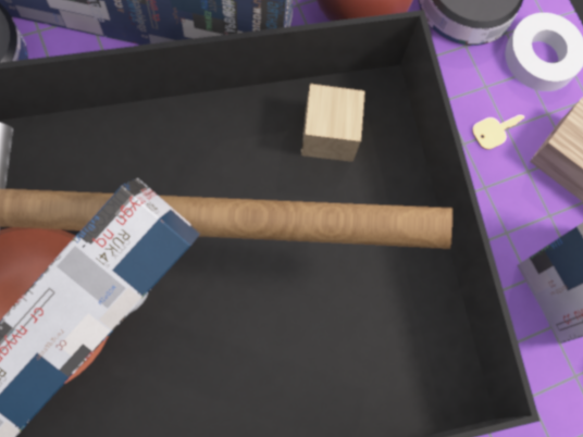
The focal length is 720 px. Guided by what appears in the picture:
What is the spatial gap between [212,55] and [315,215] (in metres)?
0.160

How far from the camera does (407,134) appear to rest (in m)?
0.572

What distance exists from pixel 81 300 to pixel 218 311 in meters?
0.128

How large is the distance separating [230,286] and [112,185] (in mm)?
116

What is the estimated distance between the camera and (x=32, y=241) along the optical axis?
1.682 ft

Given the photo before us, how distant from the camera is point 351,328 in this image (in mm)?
523

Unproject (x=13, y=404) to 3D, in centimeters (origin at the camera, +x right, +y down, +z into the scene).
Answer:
(-15.9, 10.7, 42.3)

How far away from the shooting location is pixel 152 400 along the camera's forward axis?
1.644ft

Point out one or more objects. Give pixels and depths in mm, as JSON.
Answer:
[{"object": "box", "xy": [48, 334], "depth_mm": 416}, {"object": "hammer", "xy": [203, 214], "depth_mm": 449}, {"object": "key", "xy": [493, 132], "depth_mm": 577}, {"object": "block", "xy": [333, 123], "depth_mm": 527}]

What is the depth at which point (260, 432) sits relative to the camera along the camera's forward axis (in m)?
0.498

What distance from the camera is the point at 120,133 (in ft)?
1.831

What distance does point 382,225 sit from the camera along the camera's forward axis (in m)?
0.428

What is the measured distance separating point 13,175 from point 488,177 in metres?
0.362

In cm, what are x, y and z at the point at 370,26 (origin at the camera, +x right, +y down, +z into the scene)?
(5.8, -14.0, 52.4)

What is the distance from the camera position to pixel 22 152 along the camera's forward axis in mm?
549

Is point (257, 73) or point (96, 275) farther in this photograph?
point (257, 73)
